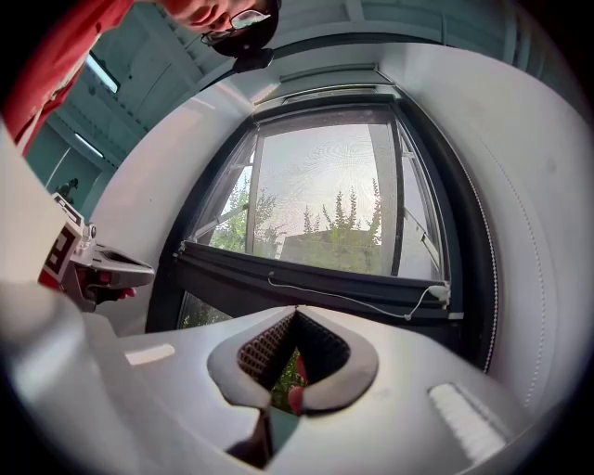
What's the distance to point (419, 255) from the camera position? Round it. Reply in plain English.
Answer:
In camera coordinates, point (419, 255) has a depth of 0.39 m.
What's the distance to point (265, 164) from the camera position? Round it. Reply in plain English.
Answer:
In camera coordinates, point (265, 164) has a depth of 0.69 m.
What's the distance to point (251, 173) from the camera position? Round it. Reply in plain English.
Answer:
In camera coordinates, point (251, 173) has a depth of 0.68 m.
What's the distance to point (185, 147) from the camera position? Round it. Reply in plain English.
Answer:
In camera coordinates, point (185, 147) has a depth of 0.36 m.
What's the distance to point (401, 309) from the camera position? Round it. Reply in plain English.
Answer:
In camera coordinates, point (401, 309) has a depth of 0.17 m.
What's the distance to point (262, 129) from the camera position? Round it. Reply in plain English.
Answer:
In camera coordinates, point (262, 129) has a depth of 0.65 m.
